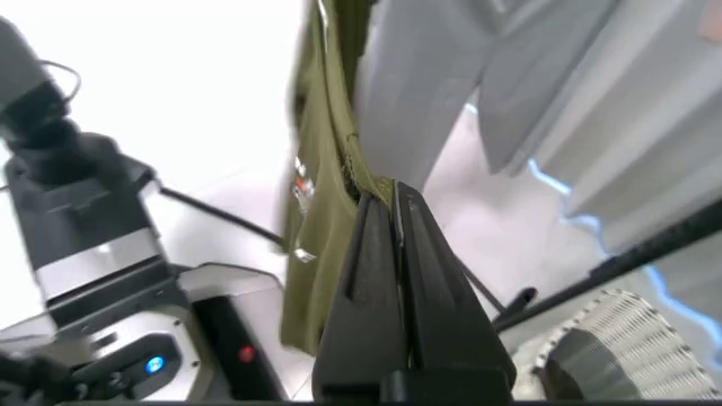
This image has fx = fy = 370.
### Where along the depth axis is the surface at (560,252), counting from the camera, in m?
Approximately 1.219m.

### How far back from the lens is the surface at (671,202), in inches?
Approximately 40.3in.

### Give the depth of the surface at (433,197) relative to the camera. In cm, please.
Approximately 126.2cm.

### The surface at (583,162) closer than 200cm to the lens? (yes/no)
Yes.

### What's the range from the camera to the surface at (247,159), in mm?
Approximately 1257mm.

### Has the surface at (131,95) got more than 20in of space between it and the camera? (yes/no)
Yes.

